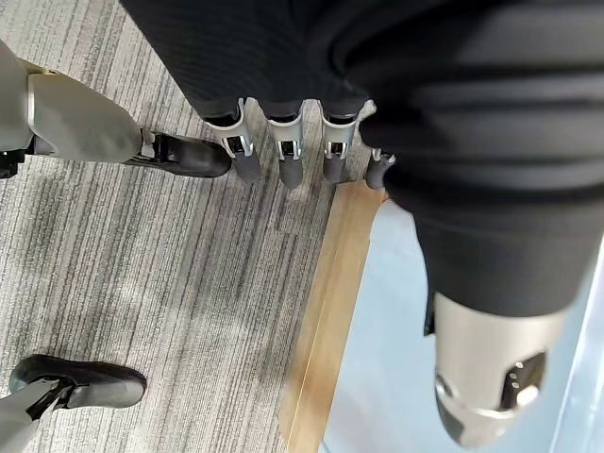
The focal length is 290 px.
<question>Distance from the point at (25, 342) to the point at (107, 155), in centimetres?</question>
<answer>around 42.3 cm</answer>
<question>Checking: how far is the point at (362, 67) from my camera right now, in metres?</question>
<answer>around 0.056 m</answer>
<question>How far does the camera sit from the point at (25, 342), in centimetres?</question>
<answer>around 52.2 cm</answer>
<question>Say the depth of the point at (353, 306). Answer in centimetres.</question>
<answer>around 42.4 cm</answer>
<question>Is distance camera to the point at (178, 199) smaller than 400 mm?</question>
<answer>no</answer>
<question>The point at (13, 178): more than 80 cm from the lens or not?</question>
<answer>no</answer>
